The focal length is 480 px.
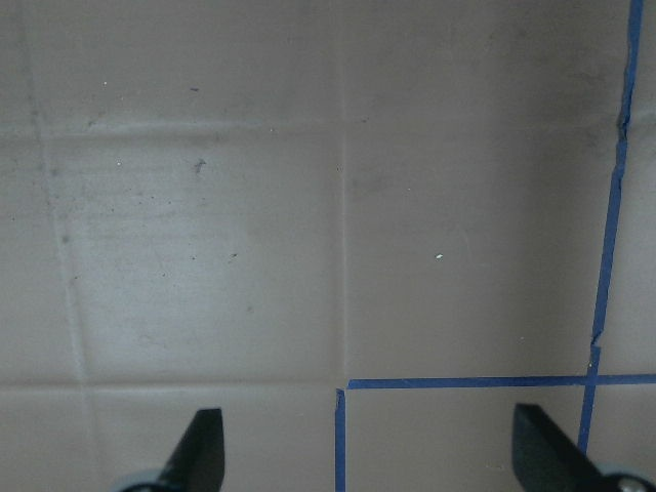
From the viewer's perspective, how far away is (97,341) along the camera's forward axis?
442mm

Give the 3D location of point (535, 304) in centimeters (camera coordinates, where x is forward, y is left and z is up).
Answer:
(42.9, -18.5, -5.3)

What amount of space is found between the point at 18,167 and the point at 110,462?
0.295 meters

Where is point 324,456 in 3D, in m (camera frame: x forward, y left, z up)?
(0.469, 0.006, -0.207)

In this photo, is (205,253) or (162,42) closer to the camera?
(162,42)

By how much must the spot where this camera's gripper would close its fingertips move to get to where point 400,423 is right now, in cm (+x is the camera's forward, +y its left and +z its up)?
(29.8, -5.6, -11.3)

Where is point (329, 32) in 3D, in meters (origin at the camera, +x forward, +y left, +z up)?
(0.377, 0.001, 0.169)

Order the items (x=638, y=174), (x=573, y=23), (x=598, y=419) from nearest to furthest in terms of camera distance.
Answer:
(x=573, y=23) < (x=638, y=174) < (x=598, y=419)

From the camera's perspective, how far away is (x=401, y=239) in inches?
16.38

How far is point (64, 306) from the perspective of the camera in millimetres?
434

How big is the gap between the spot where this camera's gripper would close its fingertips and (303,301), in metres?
0.273

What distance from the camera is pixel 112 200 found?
0.411 m

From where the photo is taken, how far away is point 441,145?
397 millimetres

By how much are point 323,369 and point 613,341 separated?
26.8 cm

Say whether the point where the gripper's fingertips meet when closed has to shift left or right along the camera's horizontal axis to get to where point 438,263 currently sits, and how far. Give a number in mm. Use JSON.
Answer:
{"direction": "right", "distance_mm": 84}

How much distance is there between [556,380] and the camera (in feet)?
1.463

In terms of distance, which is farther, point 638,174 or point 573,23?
point 638,174

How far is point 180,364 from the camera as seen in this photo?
447 millimetres

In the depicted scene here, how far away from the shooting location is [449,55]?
38.1 centimetres

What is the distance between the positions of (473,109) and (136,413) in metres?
0.415

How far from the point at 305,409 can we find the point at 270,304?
11.1cm

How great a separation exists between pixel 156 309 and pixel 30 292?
0.115 meters

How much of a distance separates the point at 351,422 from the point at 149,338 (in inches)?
8.13

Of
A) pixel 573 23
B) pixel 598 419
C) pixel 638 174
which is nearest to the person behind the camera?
pixel 573 23

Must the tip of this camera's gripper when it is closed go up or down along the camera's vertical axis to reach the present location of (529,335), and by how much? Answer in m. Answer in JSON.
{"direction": "down", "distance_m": 0.024}

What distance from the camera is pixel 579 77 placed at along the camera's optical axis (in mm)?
383

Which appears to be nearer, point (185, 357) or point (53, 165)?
point (53, 165)
